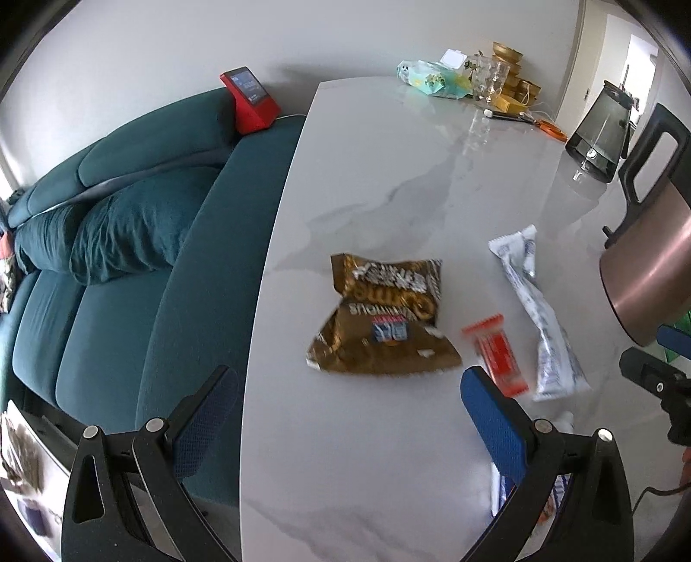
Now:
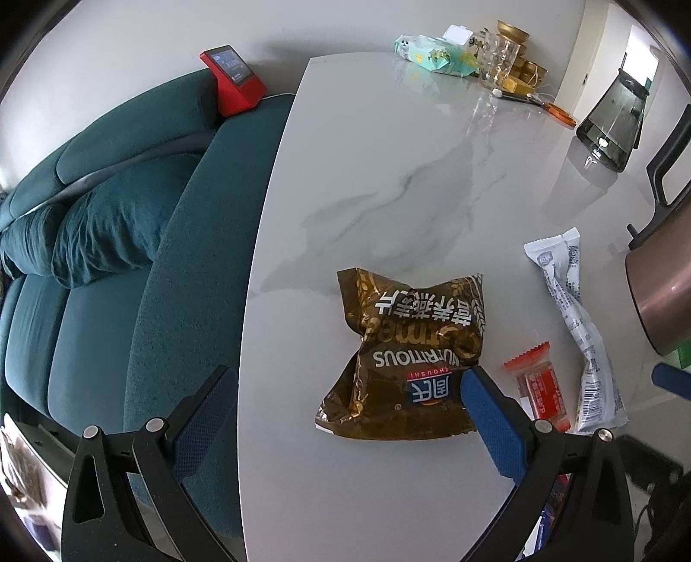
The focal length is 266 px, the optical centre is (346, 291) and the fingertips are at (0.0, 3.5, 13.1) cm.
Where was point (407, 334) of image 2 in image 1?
[376, 295]
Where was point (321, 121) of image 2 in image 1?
[327, 142]
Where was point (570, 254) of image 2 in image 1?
[526, 246]
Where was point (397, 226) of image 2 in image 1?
[380, 226]
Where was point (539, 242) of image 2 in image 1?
[501, 239]
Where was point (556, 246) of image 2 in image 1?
[515, 241]
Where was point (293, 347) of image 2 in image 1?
[294, 309]
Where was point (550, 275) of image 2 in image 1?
[506, 262]
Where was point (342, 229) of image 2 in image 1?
[337, 228]
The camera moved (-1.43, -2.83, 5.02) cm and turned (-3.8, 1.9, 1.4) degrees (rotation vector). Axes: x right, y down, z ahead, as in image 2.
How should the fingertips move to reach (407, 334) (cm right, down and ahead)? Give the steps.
Match in image 1: (376, 295)
Lens distortion: small
Without the rotation = (376, 295) rotated by (3.8, -1.9, -1.4) degrees = (367, 277)
Parallax in y = 277 − 334 = -57 px
Pixels from centre = 277 − 291 = -14 px
Depth = (focal length × move down − pixels from centre × move ahead) ÷ parallax = (266 × (-2.83) − (-14) × 5.02) ÷ (-57) = (-752.78 − (-70.28)) ÷ (-57) = -682.5 ÷ (-57) = 12.0 cm
Right of the camera = (x − centre x) × depth ÷ focal length = (407 − 346) × 12.0 ÷ 266 = 2.8 cm
Down from the camera = (y − centre y) × depth ÷ focal length = (334 − 291) × 12.0 ÷ 266 = 1.9 cm
Offset = (right, down, depth) − fingertips = (2.8, 1.9, 12.0) − (0.0, 3.5, 13.1) = (2.8, -1.6, -1.1) cm
If I closed now, would that point be between the fingertips? maybe
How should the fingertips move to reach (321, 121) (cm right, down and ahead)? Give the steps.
Match in image 1: (327, 142)
Lens distortion: too large to triangulate
Depth by eye ≈ 25.3 cm
Right of the camera ≈ -2.8 cm
Down from the camera ≈ -19.1 cm
Offset = (right, down, depth) − fingertips = (-2.8, -19.1, 25.3) − (0.0, 3.5, 13.1) = (-2.8, -22.6, 12.2) cm
If I closed now, would that point be between the fingertips? no
